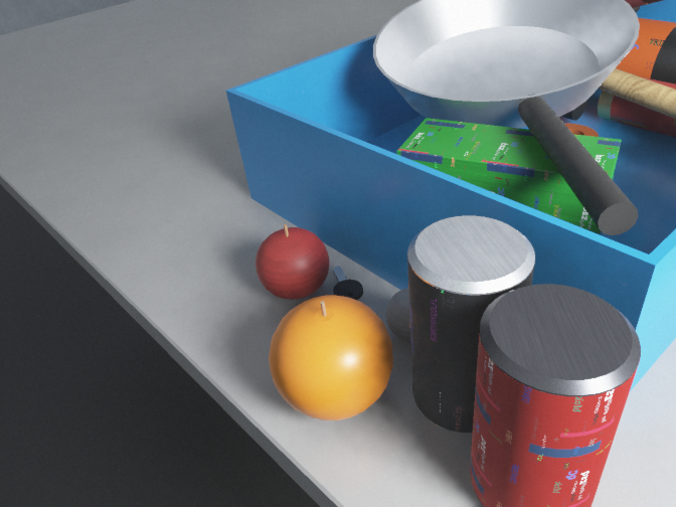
Input: Tell me the distance between the spot at pixel (110, 108) and the can near (455, 306). Tell me briefly.
Output: The distance from the spot at pixel (110, 108) to the can near (455, 306) is 76.1cm.
Input: Range to the key near (346, 286)? Tell me briefly.
Output: The key near (346, 286) has a depth from the camera of 45.5cm.
Input: What distance separates the pan near (515, 66) from the camera? Tell me briefly.
Output: The pan near (515, 66) is at a depth of 54.3cm.
